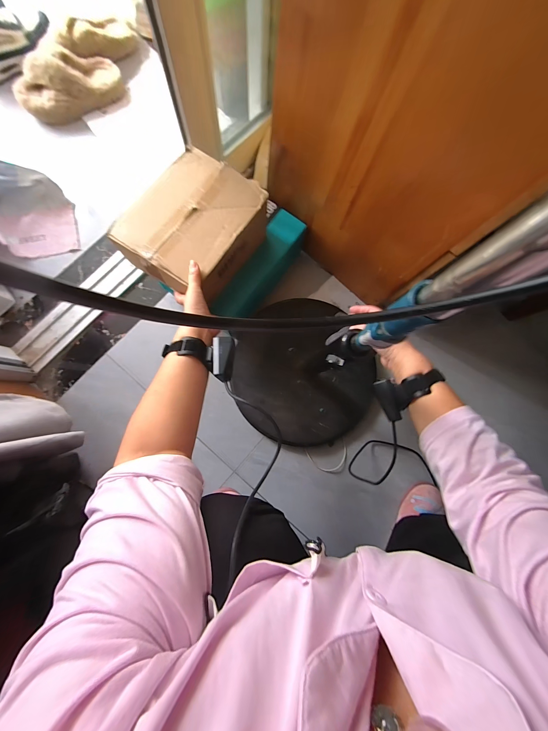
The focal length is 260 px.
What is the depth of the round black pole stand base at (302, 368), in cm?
65.9
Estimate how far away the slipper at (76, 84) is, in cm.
74.1
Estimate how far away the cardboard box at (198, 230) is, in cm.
53.6
